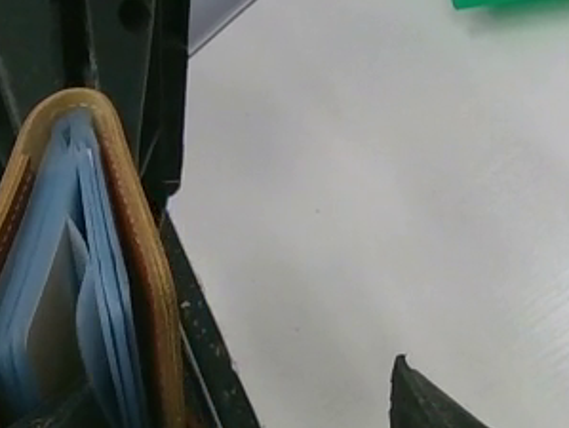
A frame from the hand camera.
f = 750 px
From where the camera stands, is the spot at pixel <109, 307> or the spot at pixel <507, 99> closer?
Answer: The spot at pixel <109, 307> is closer to the camera.
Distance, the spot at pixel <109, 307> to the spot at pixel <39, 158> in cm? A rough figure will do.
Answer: Close to 4 cm.
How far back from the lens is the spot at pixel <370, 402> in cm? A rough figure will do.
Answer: 46 cm from the camera.
